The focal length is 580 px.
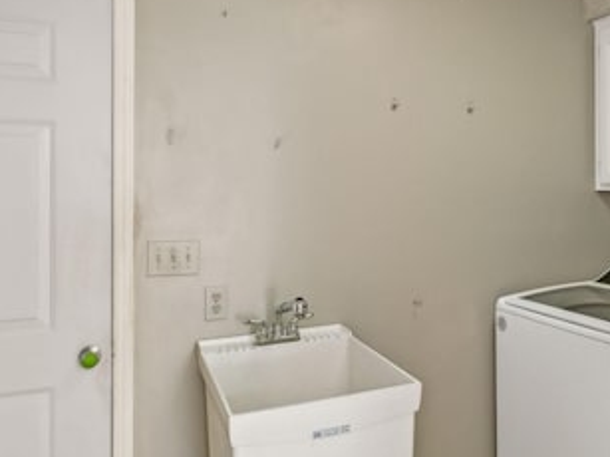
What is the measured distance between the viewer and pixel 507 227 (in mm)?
2263

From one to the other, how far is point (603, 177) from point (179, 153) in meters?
1.70

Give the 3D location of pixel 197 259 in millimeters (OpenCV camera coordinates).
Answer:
(-337, 95, 1909)

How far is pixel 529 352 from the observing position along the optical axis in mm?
2010

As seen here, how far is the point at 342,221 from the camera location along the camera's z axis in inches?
81.0

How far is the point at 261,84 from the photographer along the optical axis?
1.94 meters

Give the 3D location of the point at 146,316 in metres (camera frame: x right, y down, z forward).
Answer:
(-0.49, 0.27, 1.88)

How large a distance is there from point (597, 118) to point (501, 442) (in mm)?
1381

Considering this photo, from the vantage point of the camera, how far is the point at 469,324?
2.23m

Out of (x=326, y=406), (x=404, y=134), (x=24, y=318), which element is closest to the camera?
(x=326, y=406)

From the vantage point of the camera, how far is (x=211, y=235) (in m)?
1.92

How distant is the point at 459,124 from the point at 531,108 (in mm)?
352

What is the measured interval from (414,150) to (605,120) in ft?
2.83

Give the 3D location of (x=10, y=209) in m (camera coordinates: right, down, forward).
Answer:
(-0.84, -0.06, 1.76)

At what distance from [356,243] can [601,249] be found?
3.76 ft

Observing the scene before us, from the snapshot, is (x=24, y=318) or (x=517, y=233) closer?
(x=24, y=318)

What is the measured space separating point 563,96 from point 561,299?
0.87 m

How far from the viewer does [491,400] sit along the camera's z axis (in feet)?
7.48

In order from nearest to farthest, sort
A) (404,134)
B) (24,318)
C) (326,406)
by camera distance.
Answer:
1. (326,406)
2. (24,318)
3. (404,134)

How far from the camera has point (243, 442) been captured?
1.38 metres

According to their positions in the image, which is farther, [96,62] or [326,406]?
[96,62]

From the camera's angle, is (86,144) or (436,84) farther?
(436,84)

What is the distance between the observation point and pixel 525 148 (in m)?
2.27
